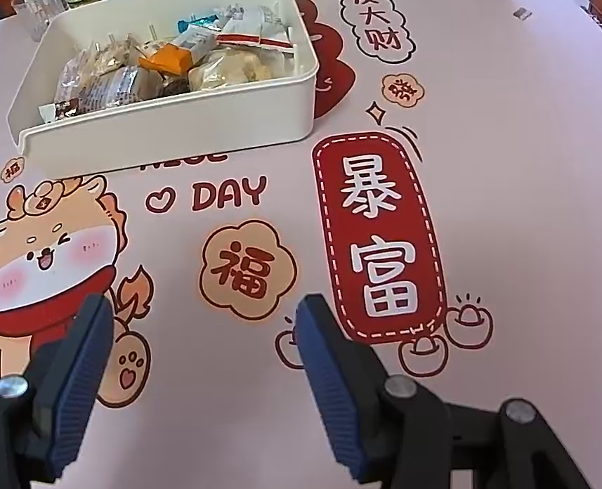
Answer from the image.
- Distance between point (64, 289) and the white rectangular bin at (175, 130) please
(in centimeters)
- Approximately 18.2cm.
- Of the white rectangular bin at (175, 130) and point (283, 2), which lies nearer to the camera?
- The white rectangular bin at (175, 130).
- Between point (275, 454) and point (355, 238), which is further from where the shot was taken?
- Point (355, 238).
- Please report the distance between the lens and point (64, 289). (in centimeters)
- Approximately 34.9cm.
